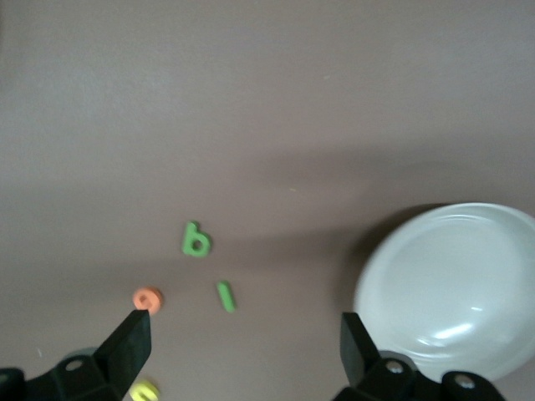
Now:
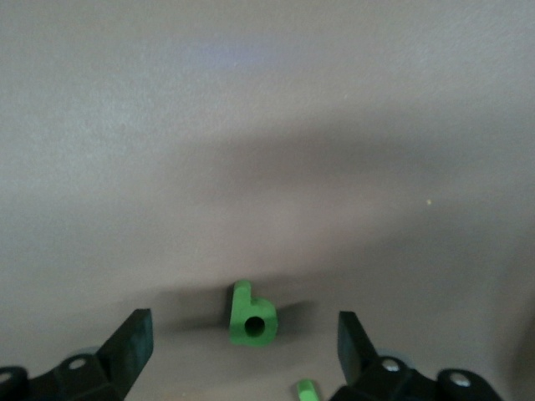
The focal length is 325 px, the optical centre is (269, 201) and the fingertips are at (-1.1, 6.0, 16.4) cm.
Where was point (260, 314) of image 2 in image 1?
[201, 239]
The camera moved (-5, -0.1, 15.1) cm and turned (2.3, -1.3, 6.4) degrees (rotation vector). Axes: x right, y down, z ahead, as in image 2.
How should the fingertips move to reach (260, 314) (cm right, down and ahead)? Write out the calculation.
Match in image 1: (201, 239)
Lens distortion: small
With the camera's turn undone = (201, 239) rotated by (-2.3, 1.3, -6.4) degrees = (214, 259)
Parallax in y = 259 − 314 = -55 px
Pixels from centre = 259 − 201 = 58 px
Depth = (focal length × move down − pixels from centre × move ahead) ÷ parallax = (325 × (-0.1) − 58 × 15.1) ÷ (-55) = (-32.5 − 875.8) ÷ (-55) = -908.3 ÷ (-55) = 16.5 cm
Right of the camera = (x − centre x) × depth ÷ focal length = (260 − 269) × 16.5 ÷ 325 = -0.5 cm
Down from the camera = (y − centre y) × depth ÷ focal length = (314 − 201) × 16.5 ÷ 325 = 5.7 cm
From the fingertips = (right, down, depth) − fingertips = (-0.5, 5.7, 16.5) − (-1.1, 6.0, 16.4) = (0.6, -0.3, 0.1) cm
Between the fingers? yes
